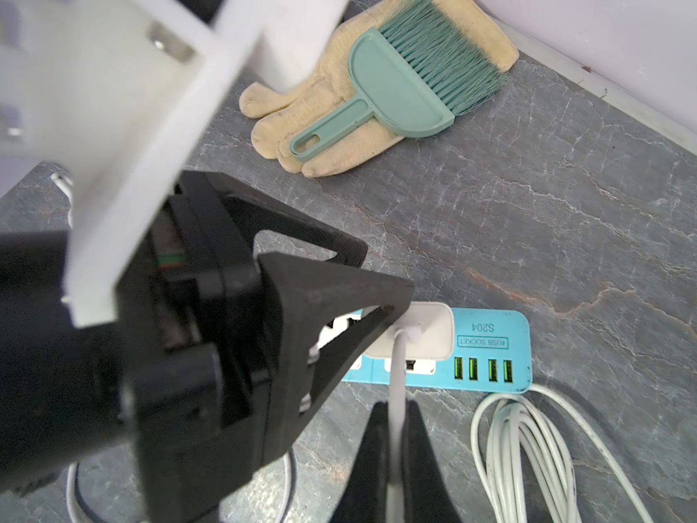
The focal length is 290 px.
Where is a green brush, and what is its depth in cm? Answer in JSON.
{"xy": [424, 75], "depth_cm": 25.8}
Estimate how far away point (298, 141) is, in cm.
25.4
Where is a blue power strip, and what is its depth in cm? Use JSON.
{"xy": [490, 364], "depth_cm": 18.1}
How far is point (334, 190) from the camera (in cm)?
25.6
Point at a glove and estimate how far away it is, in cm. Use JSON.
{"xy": [290, 111], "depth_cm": 26.8}
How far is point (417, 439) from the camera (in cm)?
7.9
